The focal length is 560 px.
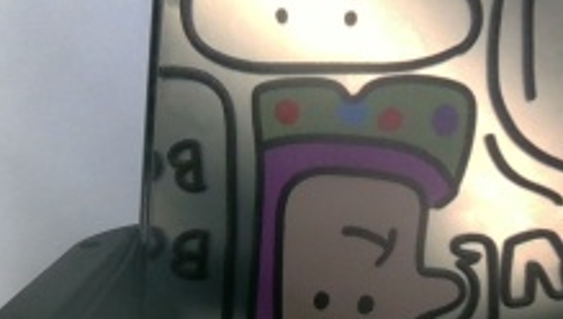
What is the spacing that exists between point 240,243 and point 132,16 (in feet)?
0.243

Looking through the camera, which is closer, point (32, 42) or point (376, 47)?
point (376, 47)

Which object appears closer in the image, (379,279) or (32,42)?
(379,279)

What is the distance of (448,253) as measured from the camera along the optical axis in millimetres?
73

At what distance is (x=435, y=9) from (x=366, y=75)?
0.013 metres

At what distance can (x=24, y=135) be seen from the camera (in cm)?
13.0

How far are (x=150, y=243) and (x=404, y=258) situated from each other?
0.114 ft

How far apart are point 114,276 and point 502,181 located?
0.053 meters

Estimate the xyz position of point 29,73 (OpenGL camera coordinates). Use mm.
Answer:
(-56, 19, -132)

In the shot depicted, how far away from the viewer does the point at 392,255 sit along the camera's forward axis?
0.242 ft

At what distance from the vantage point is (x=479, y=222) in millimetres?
73

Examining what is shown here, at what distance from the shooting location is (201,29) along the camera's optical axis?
0.079 metres

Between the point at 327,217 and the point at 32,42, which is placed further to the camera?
the point at 32,42

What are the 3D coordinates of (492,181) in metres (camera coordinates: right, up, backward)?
(0.028, -0.003, -0.073)

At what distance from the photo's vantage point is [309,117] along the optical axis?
76 millimetres

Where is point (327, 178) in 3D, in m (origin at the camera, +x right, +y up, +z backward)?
(0.006, -0.003, -0.075)

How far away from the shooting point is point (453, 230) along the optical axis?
0.073m

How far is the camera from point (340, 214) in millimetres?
75

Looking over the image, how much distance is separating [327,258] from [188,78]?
0.101 ft

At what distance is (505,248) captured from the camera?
7.3cm
